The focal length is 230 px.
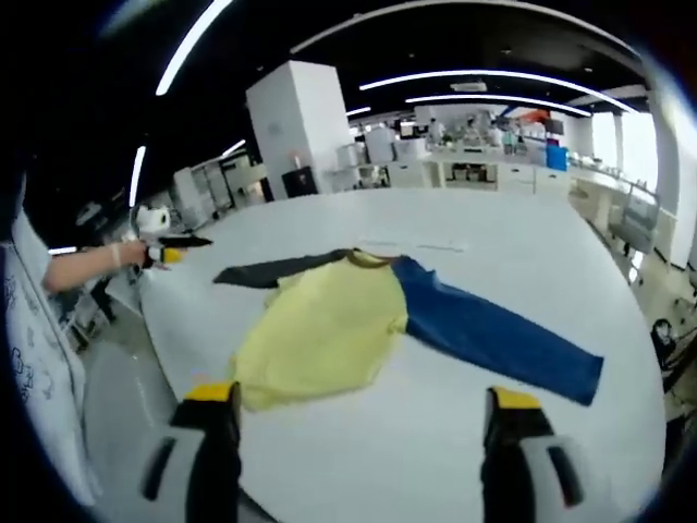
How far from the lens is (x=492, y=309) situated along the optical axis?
1.043 feet

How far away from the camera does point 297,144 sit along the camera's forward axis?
2.510m

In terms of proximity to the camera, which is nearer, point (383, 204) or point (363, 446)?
point (363, 446)

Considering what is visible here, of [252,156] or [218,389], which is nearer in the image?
[218,389]

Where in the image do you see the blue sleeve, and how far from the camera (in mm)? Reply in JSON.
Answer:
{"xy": [501, 339], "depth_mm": 270}

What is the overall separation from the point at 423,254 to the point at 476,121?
5.782 m

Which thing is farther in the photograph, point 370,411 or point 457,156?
point 457,156

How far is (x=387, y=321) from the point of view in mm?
333

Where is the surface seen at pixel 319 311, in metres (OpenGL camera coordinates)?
(-0.068, -0.052, -0.389)

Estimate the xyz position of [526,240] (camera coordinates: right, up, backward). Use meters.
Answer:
(0.430, 0.104, -0.469)

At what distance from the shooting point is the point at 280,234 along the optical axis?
82.8 centimetres

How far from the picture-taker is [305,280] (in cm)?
46.3

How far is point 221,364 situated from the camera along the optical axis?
1.110 feet

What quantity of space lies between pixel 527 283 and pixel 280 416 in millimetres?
463

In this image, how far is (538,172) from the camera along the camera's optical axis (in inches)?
58.64

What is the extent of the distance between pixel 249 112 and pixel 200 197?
2.952 meters

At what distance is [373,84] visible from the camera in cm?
368.4

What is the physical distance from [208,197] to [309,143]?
379.4 centimetres

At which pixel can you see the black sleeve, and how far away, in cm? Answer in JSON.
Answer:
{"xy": [261, 270], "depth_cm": 59.8}
